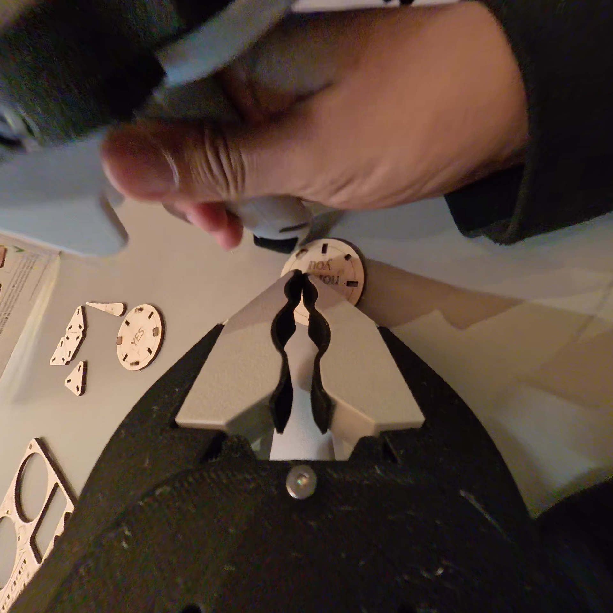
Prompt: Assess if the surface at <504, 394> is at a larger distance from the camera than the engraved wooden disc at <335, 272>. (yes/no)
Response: No

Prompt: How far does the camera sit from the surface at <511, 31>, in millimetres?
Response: I'd estimate 61 mm.

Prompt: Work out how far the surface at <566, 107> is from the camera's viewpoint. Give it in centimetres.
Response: The camera is 6.3 cm from the surface at <566, 107>.

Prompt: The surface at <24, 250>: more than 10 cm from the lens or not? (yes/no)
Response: Yes

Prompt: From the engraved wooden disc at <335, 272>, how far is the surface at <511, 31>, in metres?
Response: My estimate is 0.104 m.

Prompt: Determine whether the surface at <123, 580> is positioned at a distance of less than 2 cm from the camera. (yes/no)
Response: No

